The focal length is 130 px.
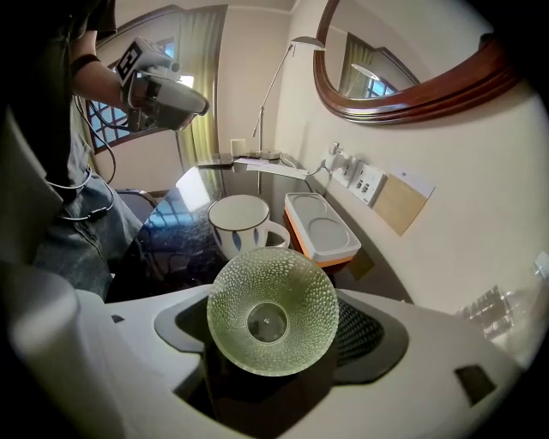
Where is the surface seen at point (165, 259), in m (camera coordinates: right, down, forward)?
(-0.196, 0.066, 0.183)

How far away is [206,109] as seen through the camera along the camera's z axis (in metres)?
0.137

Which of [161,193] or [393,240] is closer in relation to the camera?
[393,240]

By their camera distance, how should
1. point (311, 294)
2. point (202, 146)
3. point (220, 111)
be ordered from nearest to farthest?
point (311, 294) → point (220, 111) → point (202, 146)

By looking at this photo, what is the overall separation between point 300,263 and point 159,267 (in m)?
0.234

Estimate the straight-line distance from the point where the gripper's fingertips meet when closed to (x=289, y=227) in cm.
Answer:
18.0

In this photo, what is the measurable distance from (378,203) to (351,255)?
158mm

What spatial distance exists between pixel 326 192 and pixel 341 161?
5.23 inches

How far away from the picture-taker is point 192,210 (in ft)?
0.953

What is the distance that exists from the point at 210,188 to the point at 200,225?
183 mm

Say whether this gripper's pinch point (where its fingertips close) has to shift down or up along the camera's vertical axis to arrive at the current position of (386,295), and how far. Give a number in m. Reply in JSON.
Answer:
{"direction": "down", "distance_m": 0.078}

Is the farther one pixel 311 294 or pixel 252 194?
pixel 252 194

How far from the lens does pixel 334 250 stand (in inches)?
7.40

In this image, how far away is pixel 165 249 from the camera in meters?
0.197

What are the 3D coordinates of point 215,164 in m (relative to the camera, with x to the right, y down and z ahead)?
(-0.285, -0.271, 0.542)

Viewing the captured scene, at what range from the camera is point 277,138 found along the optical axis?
115.1 cm

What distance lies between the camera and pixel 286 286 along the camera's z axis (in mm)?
96

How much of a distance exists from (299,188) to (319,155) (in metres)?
0.199

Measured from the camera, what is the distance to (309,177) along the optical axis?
1.706 feet

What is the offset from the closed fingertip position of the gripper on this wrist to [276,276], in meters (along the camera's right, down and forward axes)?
(0.007, -0.011, -0.011)

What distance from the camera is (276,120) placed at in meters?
1.119

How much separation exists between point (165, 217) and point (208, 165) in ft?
1.232

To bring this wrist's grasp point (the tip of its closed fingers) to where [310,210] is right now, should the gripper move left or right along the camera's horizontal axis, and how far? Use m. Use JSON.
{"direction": "right", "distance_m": 0.078}

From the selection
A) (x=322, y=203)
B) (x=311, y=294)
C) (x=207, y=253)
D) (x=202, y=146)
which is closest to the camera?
(x=311, y=294)

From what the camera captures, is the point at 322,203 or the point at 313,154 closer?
the point at 322,203

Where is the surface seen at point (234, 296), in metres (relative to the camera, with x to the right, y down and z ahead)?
(-0.032, 0.056, 0.088)

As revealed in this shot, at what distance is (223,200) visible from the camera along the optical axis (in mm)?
165
